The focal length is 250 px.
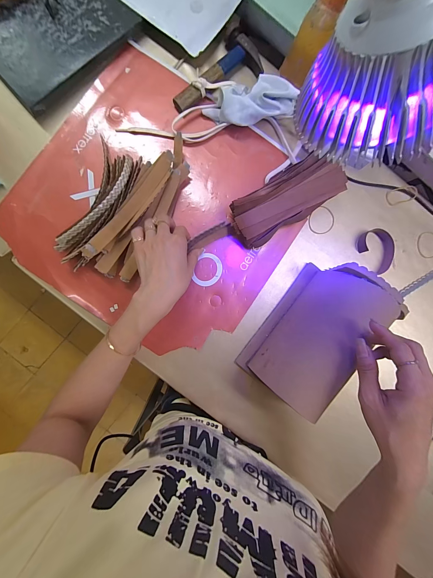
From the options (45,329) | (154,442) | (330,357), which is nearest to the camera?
(154,442)

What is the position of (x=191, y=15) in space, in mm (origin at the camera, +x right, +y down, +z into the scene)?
(-40, -435, 395)

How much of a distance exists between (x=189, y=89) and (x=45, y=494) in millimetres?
517

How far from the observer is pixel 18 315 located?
1100 mm

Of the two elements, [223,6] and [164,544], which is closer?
[164,544]

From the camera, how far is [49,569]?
12.8 cm

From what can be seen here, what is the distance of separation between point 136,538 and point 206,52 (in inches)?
24.07

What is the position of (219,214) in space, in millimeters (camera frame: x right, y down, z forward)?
(5, -124, 414)

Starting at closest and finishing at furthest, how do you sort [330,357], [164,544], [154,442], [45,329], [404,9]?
[404,9]
[164,544]
[154,442]
[330,357]
[45,329]

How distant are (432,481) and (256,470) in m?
0.403

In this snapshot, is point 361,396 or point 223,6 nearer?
point 361,396

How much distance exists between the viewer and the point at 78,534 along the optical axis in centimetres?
14.7

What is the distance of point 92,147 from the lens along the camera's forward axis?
406 mm

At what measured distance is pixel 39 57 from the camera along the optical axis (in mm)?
378

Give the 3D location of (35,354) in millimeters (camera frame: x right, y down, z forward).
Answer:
(-791, 285, 1086)

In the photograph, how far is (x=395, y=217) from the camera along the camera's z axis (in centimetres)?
43.6

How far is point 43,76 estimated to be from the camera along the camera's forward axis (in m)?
0.381

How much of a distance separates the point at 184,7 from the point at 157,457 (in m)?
0.621

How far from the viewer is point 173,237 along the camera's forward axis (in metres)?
0.330

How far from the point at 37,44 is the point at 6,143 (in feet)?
0.505

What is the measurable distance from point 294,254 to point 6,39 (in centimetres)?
55.4

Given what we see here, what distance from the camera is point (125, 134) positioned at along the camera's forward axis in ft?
1.323
